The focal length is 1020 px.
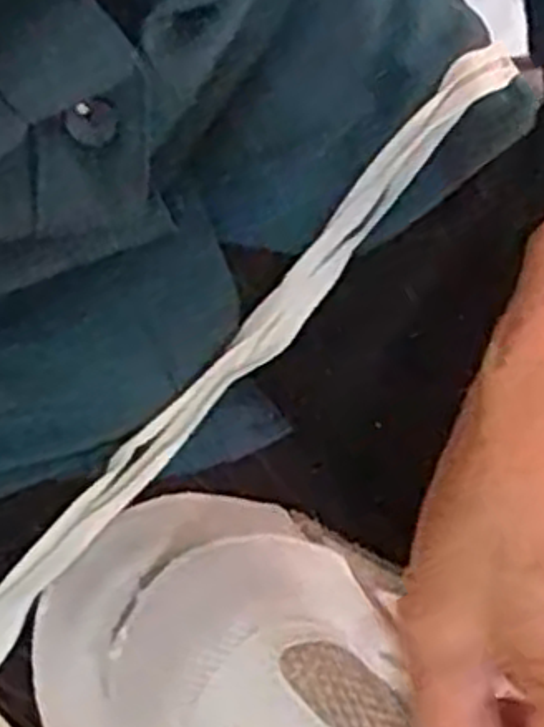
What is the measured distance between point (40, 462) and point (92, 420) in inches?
0.99

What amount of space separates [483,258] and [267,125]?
0.331 ft

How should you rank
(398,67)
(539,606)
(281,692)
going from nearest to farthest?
(539,606)
(281,692)
(398,67)

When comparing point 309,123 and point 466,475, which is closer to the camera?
point 466,475

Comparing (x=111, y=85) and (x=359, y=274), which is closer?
(x=111, y=85)

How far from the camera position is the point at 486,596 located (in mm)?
241

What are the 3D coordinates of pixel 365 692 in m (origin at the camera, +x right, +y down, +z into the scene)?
(0.027, 0.095, 0.314)

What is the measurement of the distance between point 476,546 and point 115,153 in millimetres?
129

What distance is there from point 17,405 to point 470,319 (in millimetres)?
168

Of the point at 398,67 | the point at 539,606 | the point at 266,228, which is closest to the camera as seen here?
the point at 539,606

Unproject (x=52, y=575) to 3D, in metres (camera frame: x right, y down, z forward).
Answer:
(-0.075, 0.072, 0.355)

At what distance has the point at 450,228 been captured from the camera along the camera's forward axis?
38.3 cm

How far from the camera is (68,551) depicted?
1.168ft

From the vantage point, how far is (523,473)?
0.239 m

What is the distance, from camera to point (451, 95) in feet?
1.236

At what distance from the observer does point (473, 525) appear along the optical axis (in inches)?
9.57

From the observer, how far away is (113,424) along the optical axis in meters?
0.343

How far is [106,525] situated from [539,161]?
19.9 cm

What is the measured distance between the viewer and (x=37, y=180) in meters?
0.256

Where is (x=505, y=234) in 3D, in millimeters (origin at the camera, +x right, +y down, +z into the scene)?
(85, -47, 378)

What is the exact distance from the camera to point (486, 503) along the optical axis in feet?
0.792

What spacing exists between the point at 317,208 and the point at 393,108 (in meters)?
0.055

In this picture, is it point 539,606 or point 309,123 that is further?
point 309,123
